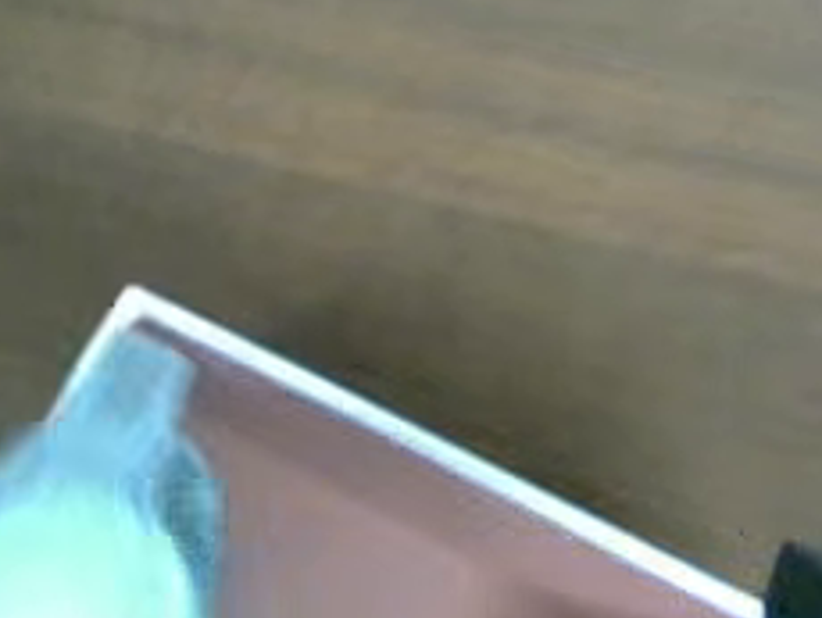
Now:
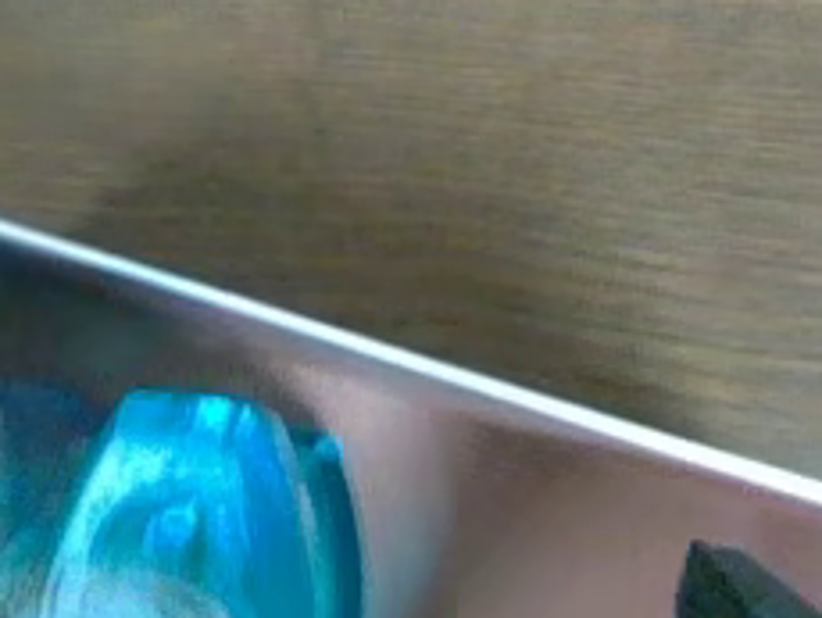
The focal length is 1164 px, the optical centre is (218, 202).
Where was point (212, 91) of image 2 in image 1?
[352, 275]
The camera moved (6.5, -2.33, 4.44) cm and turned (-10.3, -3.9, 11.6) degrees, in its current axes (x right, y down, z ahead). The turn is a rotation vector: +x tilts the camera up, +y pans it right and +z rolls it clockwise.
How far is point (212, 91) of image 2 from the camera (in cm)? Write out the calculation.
Match in image 1: (352, 275)
Lens distortion: small
Without the rotation = (352, 275) rotated by (10.3, 3.9, -11.6) degrees = (425, 29)
Parallax in x = 425 - 212 = 213 px
Pixels from centre = 425 - 218 = 207 px
Depth = (focal length * move right - pixels from centre * move ahead) / parallax = (1164 * 6.5 - 207 * 4.44) / 213 = (7566 - 919.08) / 213 = 6646.92 / 213 = 31.2 cm
